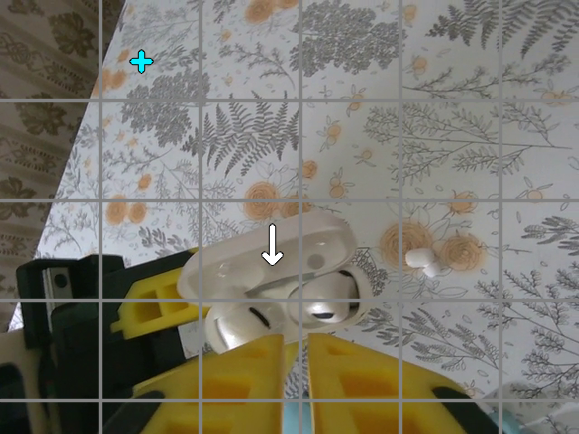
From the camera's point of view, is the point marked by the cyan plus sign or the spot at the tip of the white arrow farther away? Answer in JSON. {"estimate": "point marked by the cyan plus sign"}
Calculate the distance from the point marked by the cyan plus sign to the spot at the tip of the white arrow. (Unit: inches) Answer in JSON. {"estimate_in": 20}
